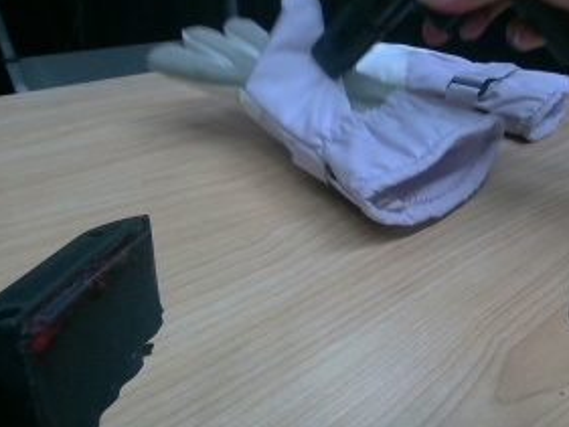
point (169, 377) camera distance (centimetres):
15.7
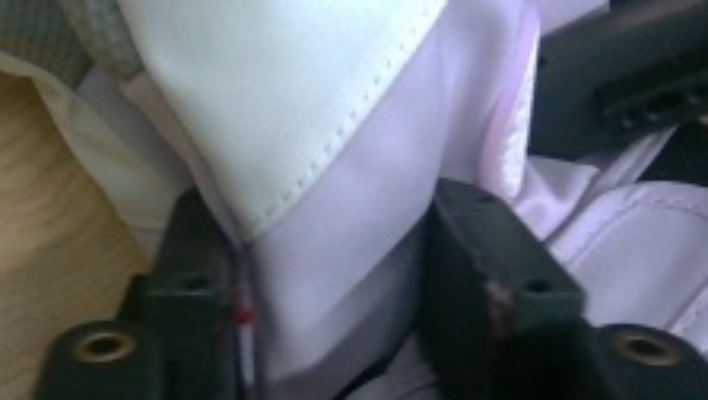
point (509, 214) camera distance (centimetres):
9.0
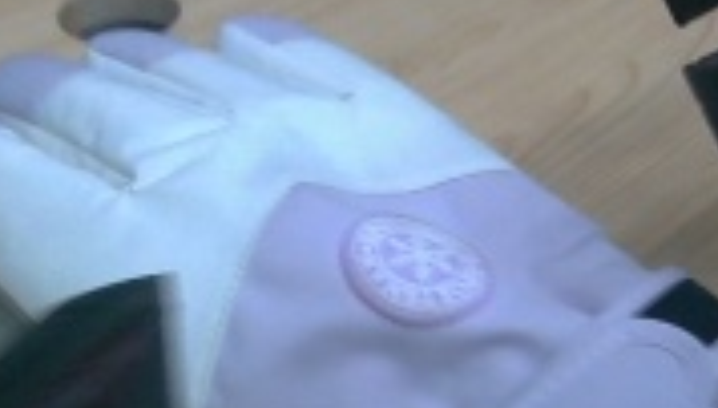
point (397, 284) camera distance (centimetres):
16.4
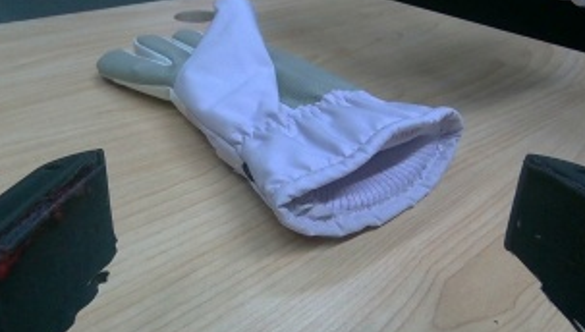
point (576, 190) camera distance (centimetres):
7.8
